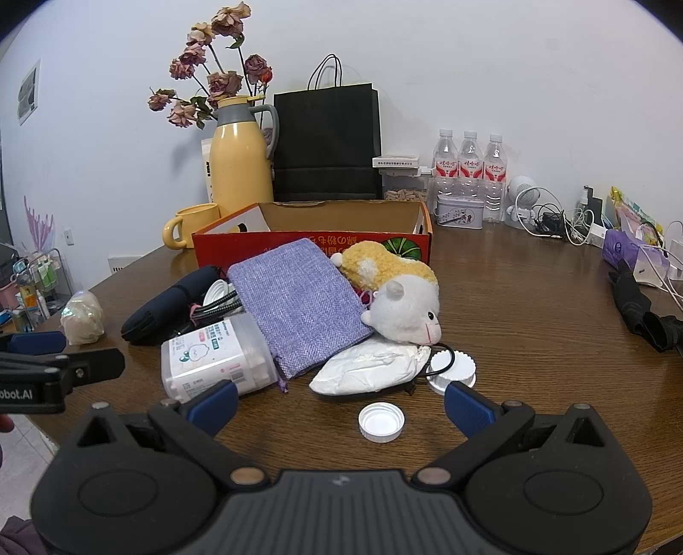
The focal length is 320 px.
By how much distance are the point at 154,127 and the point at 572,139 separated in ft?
4.30

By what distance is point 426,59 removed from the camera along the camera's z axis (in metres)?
0.60

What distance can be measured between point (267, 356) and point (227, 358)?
2.9 centimetres

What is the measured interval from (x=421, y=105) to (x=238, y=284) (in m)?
0.68

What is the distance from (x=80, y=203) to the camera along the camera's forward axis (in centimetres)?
109.0

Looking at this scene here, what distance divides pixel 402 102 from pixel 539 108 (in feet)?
1.20

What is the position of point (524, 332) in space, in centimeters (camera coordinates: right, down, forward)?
(19.2, 2.6, 29.6)

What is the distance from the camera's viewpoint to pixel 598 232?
57.4 cm

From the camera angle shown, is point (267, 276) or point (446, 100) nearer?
point (267, 276)

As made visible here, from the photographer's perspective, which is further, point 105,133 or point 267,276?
point 105,133

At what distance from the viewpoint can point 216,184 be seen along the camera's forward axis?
0.62 metres

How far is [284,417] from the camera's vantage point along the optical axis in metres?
0.22

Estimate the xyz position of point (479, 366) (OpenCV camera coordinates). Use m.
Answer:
(0.119, 0.051, 0.255)

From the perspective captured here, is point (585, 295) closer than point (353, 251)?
No

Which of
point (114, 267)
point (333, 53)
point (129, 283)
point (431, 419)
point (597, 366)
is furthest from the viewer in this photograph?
point (114, 267)

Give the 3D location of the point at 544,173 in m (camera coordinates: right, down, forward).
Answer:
(0.530, -0.354, 0.655)

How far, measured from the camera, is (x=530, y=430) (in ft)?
0.25

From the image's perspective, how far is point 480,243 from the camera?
0.56 meters

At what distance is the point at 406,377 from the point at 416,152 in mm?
694

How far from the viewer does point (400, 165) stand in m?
0.61

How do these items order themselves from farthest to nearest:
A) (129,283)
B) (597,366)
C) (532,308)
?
1. (129,283)
2. (532,308)
3. (597,366)

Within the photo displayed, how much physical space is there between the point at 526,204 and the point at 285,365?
71.2 cm

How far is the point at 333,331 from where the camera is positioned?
26.8 centimetres
